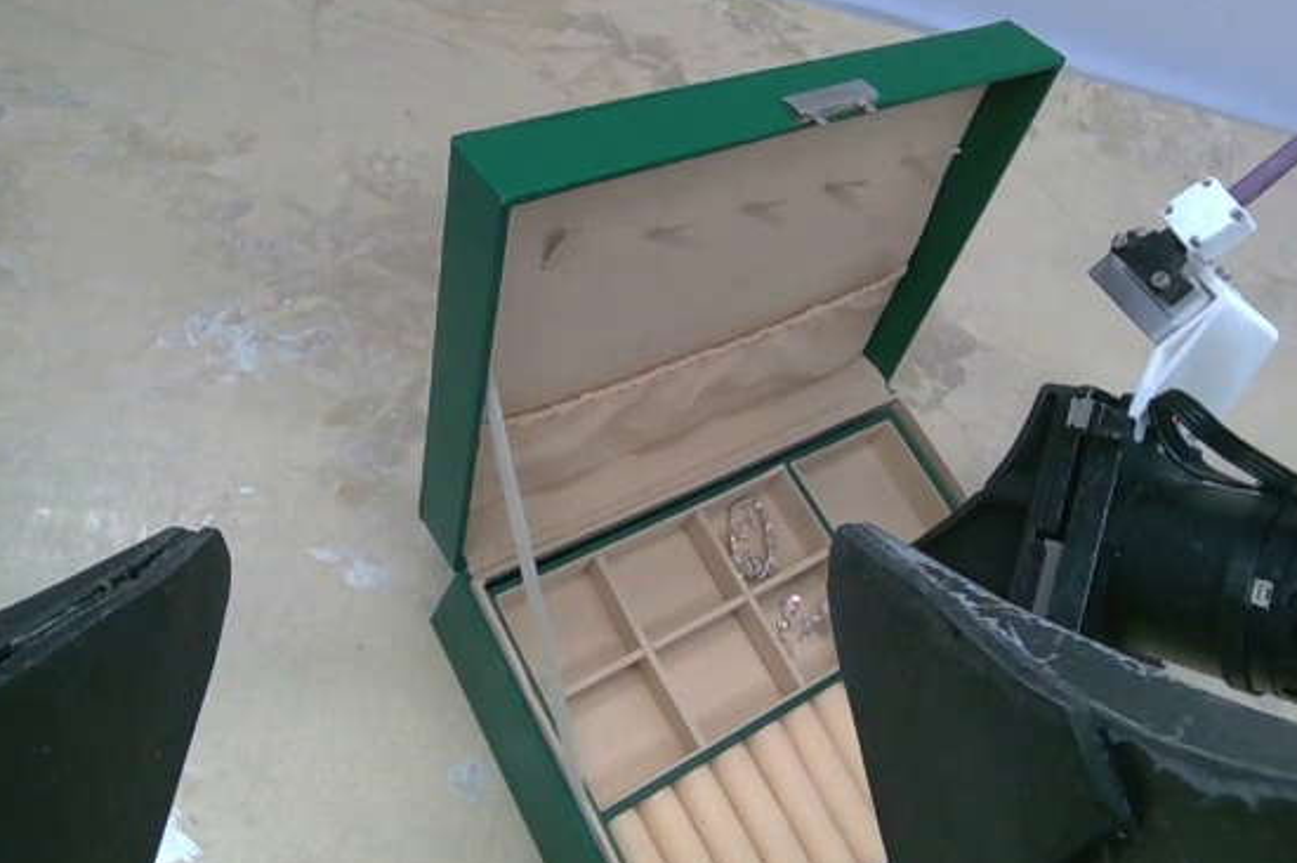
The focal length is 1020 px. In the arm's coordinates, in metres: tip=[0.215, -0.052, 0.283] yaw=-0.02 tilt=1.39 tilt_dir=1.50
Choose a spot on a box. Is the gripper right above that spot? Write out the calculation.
Box: at (703, 232)
Where the gripper would land: (350, 822)
Error right in the picture ≈ 0.082 m
Error up in the picture ≈ 0.163 m
Picture right, in the arm's axes = (cos(yaw), sin(yaw)) = (cos(-0.02), sin(-0.02)) = (1.000, -0.020)
Picture up, in the arm's axes = (-sin(yaw), cos(yaw)) = (0.020, 1.000)
Move = error right × picture right + error up × picture up = 0.082 × (1.000, -0.020) + 0.163 × (0.020, 1.000) = (0.085, 0.161) m
New position = tip + move = (0.215, -0.052) + (0.085, 0.161) = (0.300, 0.109) m
Length of the move = √(0.085² + 0.161²) = 0.182 m
Lined up (within 0.02 m)? 0.182 ≥ 0.02, so no
